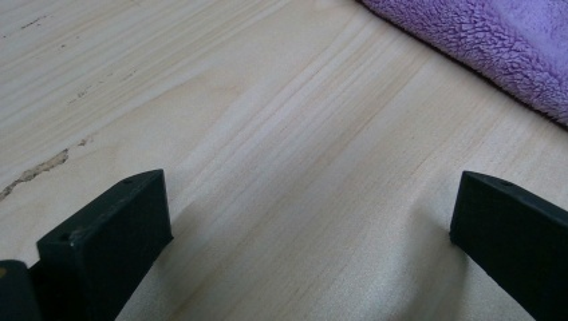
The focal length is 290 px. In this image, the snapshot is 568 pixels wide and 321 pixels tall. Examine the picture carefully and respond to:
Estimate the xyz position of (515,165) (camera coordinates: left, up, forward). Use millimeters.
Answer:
(-88, -2, 109)

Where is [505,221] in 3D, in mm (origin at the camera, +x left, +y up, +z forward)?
(-50, -14, 65)

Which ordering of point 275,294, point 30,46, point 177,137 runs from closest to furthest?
point 275,294
point 177,137
point 30,46

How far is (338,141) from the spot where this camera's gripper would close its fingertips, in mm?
18

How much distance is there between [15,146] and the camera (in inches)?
4.36

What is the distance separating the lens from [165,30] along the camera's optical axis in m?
0.140

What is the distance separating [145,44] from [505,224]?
15.2 centimetres

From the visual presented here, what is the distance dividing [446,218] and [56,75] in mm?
169

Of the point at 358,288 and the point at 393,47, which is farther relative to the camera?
the point at 393,47

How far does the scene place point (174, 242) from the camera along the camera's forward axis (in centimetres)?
9.5

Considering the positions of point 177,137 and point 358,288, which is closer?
point 358,288

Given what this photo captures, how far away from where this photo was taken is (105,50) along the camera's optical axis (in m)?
0.134

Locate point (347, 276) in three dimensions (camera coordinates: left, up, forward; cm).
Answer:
(-2.0, -3.7, 9.1)

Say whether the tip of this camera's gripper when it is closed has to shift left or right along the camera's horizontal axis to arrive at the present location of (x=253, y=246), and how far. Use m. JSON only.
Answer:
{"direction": "left", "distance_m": 0.020}

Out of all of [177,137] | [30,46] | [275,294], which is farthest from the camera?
[30,46]

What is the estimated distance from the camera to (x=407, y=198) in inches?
4.04

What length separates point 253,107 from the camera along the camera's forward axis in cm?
12.0

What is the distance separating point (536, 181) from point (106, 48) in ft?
0.616

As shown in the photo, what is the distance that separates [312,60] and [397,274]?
94 millimetres

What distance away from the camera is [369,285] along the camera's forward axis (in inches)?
3.53

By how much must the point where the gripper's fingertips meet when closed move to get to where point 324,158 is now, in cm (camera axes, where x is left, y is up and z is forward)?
(-0.5, 0.7, -0.3)

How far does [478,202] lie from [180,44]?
13.3cm

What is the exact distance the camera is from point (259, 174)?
0.349 feet

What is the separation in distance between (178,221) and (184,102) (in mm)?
51

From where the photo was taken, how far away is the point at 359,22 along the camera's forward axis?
144 mm

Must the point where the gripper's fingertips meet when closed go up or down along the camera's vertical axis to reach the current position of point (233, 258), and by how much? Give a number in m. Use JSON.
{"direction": "down", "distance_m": 0.025}

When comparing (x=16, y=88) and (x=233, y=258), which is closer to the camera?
(x=233, y=258)
